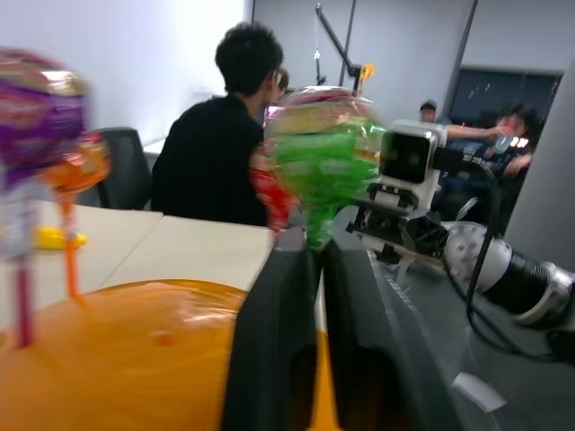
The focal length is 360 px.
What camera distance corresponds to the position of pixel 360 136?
0.090 m

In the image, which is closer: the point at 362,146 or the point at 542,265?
the point at 362,146

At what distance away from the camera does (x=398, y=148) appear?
292 mm

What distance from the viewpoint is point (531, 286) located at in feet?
1.051

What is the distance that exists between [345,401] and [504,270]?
313mm

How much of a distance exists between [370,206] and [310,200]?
0.764 feet

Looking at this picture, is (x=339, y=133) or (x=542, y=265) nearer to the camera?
(x=339, y=133)

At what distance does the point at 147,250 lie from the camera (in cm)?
60.4

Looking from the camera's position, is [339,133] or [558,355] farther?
[558,355]

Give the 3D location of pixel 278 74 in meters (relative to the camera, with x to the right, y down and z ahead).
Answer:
(-0.024, -0.408, 1.012)

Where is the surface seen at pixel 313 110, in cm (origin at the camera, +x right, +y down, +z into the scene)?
(0.7, -2.8, 9.4)

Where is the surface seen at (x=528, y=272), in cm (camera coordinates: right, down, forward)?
(22.2, 5.2, 32.1)

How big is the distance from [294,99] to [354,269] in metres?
0.053

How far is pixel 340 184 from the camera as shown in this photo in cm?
8.9

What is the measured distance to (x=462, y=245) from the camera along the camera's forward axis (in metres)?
0.317

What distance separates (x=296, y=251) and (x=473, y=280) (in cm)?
28.8

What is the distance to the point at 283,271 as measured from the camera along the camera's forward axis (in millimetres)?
73

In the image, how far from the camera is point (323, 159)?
0.287 ft

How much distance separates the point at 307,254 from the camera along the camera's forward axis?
0.268 ft

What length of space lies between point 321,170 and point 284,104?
0.026 metres

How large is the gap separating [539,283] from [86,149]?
37.0 cm
